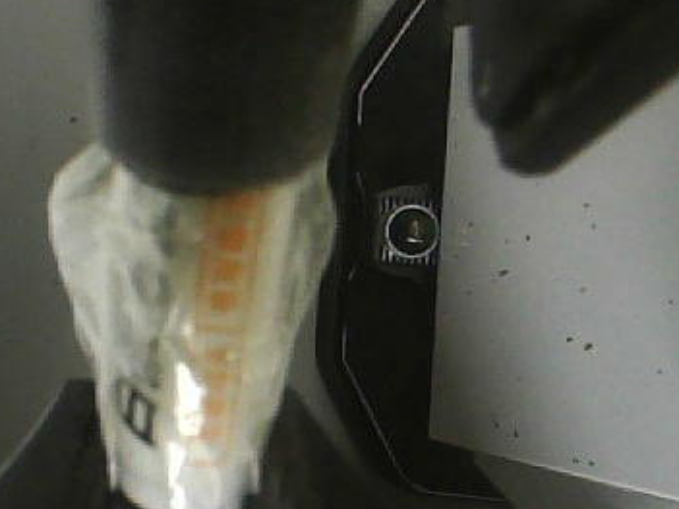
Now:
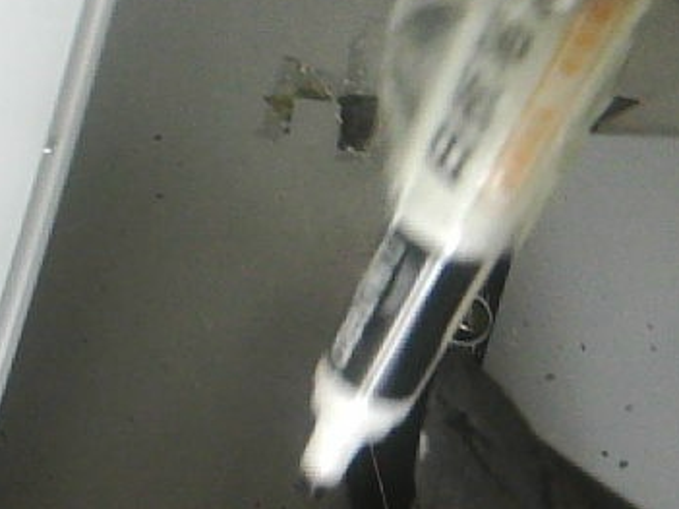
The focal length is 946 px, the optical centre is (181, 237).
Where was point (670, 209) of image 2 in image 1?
hidden
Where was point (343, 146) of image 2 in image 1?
hidden
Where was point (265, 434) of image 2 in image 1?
hidden
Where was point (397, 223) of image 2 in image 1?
moved
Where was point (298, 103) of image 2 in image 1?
hidden
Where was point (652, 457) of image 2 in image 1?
[615, 335]
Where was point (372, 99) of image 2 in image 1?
hidden
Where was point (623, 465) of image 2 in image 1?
[589, 348]
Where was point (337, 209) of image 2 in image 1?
hidden
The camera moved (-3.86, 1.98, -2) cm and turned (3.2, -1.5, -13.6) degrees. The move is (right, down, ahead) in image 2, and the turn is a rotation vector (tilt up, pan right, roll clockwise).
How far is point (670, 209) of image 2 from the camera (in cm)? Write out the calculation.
In image 1: hidden, so can't triangulate
Estimated depth: about 68.4 cm
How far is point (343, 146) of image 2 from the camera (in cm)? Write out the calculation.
In image 1: hidden, so can't triangulate
Estimated depth: about 107.9 cm
